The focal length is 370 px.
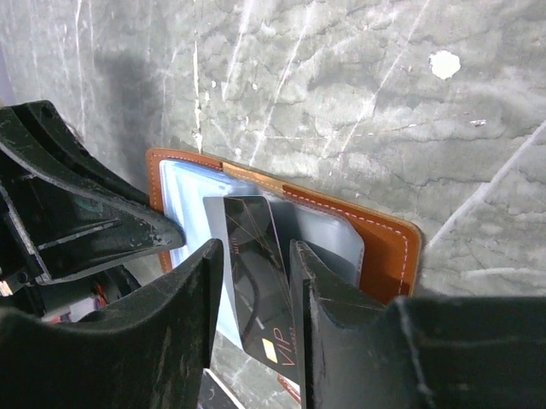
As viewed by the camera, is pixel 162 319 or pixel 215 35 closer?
pixel 162 319

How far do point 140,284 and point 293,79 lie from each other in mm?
291

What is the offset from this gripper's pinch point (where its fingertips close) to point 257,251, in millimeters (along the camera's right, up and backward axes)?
(0, -3, -11)

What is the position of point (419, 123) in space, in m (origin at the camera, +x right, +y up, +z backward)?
(0.041, 0.023, -0.104)

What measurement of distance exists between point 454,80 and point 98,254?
0.204 m

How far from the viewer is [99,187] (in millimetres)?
208

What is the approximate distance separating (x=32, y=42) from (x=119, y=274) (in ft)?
0.849

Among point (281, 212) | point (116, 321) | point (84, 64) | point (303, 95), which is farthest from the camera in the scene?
point (84, 64)

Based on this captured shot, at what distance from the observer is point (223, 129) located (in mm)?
175

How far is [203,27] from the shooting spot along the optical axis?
16.3 cm

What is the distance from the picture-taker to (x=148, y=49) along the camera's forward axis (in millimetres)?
206

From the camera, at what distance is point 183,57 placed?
18.2cm

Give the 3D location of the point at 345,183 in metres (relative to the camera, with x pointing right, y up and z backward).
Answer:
(0.025, 0.007, -0.130)

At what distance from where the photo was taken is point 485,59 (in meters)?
0.088

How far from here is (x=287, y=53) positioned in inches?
5.20

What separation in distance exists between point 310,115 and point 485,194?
63mm

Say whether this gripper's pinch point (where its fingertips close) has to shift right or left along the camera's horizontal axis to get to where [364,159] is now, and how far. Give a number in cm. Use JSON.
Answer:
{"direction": "right", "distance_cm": 3.6}

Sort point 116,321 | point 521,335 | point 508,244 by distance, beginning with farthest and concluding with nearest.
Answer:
point 508,244, point 116,321, point 521,335

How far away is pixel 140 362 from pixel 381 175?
0.090m

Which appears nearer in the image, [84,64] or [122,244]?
[122,244]

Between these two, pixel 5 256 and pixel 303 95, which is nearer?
pixel 303 95

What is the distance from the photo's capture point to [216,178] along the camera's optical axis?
0.582ft

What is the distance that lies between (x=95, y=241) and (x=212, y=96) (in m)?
0.113

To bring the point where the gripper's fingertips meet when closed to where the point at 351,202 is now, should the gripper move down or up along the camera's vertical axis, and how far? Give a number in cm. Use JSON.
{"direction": "up", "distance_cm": 1.9}

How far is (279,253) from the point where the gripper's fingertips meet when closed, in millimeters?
11

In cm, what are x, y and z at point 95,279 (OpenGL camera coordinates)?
(-19.7, -8.4, -41.0)

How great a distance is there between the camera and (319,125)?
0.131 meters
